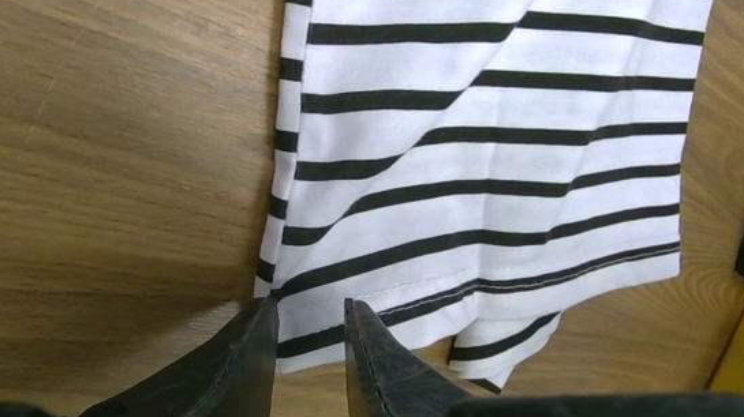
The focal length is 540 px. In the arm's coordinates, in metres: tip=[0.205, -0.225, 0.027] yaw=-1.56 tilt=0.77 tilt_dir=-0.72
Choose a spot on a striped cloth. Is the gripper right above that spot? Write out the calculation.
Striped cloth: at (537, 217)
Where the gripper would land: (290, 297)
Error right in the image ≈ 0.095 m
Error up in the image ≈ 0.012 m
Image right, in the arm's axes = (cos(yaw), sin(yaw)) = (cos(-1.56), sin(-1.56)) = (0.011, -1.000)
Image up, in the arm's axes = (-sin(yaw), cos(yaw)) = (1.000, 0.011)
Move = error right · image right + error up · image up = 0.095 · (0.011, -1.000) + 0.012 · (1.000, 0.011) = (0.013, -0.095) m
Target = tip + move = (0.205, -0.225) + (0.013, -0.095) = (0.218, -0.320) m
Length of the move = √(0.013² + (-0.095)²) = 0.096 m
Lined up (within 0.02 m)? 0.096 ≥ 0.02, so no
